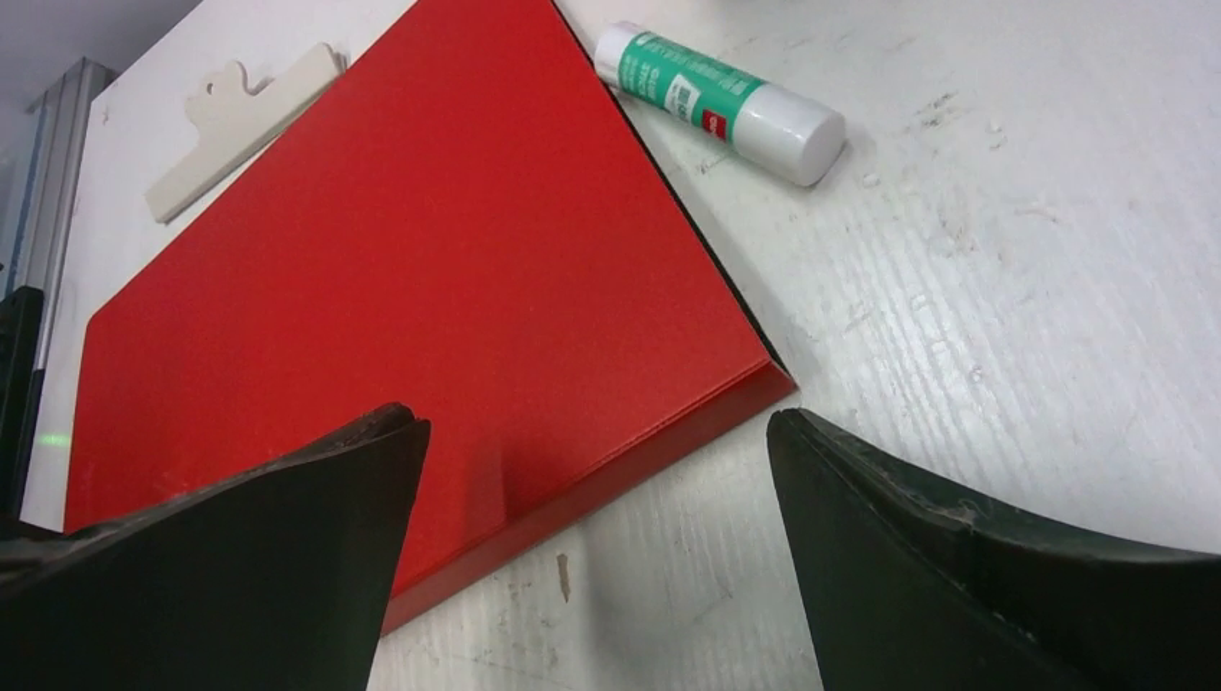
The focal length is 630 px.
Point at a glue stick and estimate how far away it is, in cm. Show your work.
Position in the image: (716, 101)
Endpoints: (702, 130), (734, 66)
Apparent span = sqrt((734 - 702)^2 + (130 - 66)^2) = 72 px
Actual span: about 1.9 cm
Distance = focal length * actual span / apparent span = 630 * 1.9 / 72 = 16.6 cm
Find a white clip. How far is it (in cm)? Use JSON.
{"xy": [238, 128], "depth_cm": 32.4}
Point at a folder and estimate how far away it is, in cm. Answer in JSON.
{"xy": [403, 274], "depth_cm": 21.5}
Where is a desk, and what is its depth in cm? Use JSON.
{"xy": [936, 288], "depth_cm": 14.6}
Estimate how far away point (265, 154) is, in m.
0.295
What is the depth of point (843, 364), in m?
0.152
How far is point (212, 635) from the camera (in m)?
0.070
